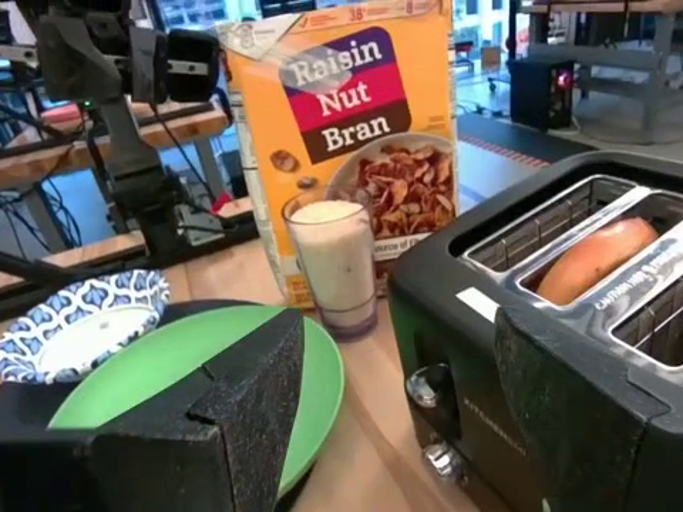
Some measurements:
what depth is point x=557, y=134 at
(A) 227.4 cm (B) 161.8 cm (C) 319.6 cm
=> C
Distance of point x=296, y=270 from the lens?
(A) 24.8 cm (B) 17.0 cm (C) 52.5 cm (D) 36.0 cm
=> C
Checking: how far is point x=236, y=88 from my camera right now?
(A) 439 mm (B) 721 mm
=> A
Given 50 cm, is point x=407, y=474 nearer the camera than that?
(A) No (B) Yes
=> B
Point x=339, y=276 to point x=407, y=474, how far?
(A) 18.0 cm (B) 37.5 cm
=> A
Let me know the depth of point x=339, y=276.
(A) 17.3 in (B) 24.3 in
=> A
